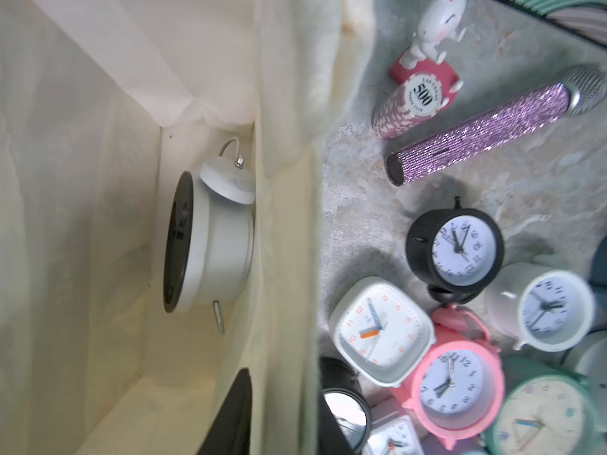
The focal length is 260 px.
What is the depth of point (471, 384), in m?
0.292
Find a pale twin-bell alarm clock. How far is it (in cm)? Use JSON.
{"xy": [540, 300], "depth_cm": 28.6}
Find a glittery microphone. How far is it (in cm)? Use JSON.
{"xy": [571, 97], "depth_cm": 26.4}
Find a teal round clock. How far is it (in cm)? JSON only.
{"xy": [545, 422], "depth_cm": 29.5}
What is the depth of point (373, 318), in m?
0.278
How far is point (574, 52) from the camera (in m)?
0.303
